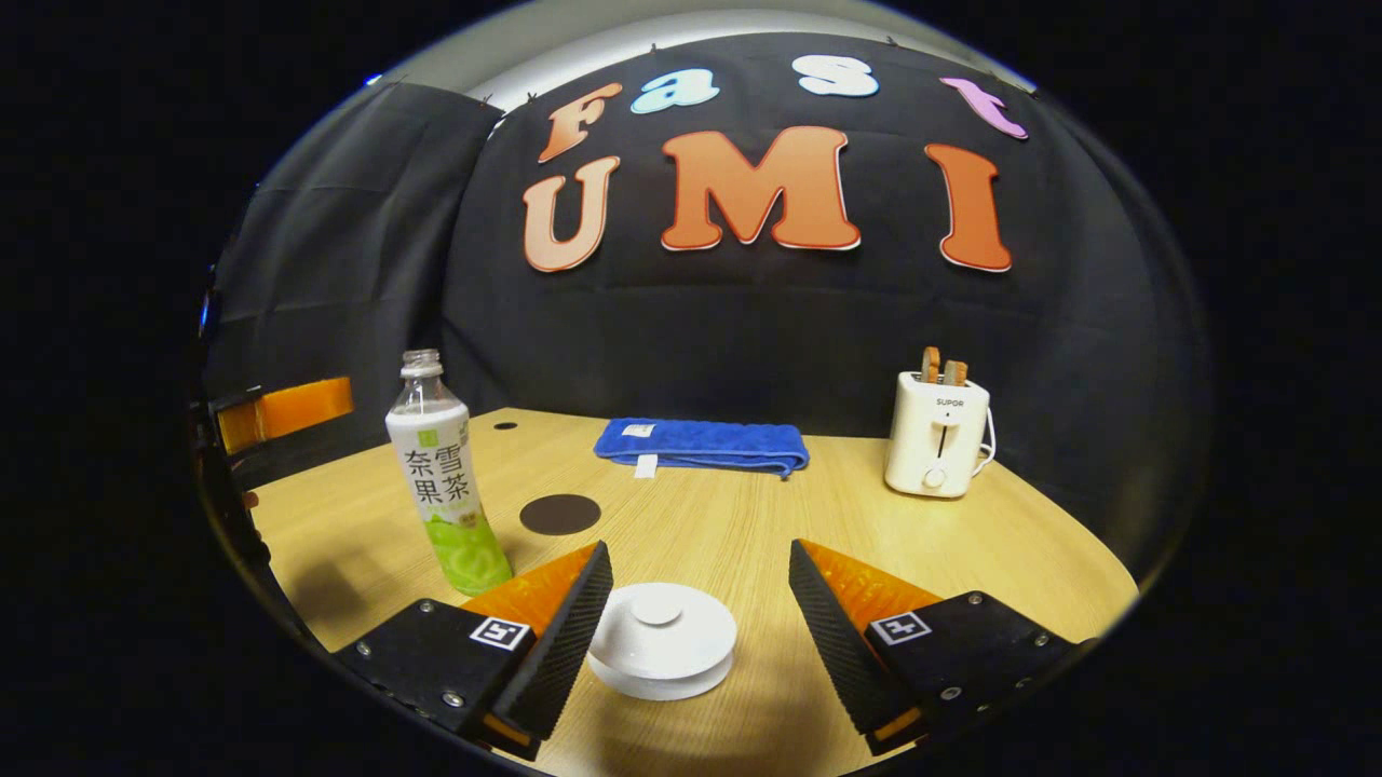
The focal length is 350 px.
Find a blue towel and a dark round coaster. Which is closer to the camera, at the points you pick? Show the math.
Blue towel: at (693, 444), depth ≈ 60.2 cm
Dark round coaster: at (564, 514), depth ≈ 38.1 cm
Compare the depths: 38.1 < 60.2
Closer to the camera: dark round coaster
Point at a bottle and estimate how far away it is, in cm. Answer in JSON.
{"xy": [429, 417], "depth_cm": 17.1}
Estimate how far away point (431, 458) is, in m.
0.173
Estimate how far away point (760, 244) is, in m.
0.612
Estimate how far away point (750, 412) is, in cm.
70.8
